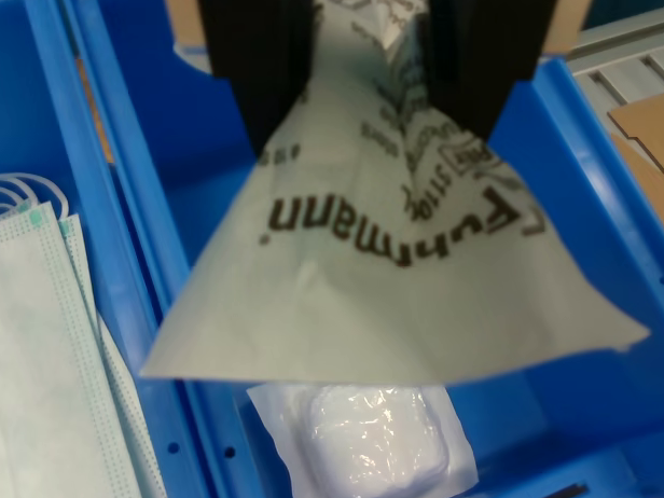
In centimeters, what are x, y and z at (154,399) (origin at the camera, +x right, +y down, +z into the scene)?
(-4.7, 4.0, 17.9)

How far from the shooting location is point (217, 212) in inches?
13.10

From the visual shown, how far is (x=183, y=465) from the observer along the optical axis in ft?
0.57

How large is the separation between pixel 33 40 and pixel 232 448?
6.86 inches

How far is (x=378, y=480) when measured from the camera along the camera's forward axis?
0.849 ft

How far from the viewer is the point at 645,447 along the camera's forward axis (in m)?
0.23

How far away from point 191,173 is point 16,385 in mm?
127

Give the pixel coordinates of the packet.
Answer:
(389,271)

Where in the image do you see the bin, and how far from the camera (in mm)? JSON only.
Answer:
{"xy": [593, 206], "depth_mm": 221}

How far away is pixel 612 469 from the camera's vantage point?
0.24m

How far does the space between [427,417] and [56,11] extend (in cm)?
20.3

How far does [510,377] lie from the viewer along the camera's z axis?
30.6 centimetres

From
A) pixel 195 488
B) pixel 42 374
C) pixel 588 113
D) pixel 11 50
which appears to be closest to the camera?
pixel 195 488

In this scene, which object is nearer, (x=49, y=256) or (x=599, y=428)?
(x=599, y=428)

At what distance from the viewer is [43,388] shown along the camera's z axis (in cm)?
27.9

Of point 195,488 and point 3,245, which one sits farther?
point 3,245

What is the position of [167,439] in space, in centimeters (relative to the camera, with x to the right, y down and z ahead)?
(-4.3, 5.0, 17.7)

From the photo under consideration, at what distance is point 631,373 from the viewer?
0.752 feet

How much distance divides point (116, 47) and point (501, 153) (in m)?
0.16
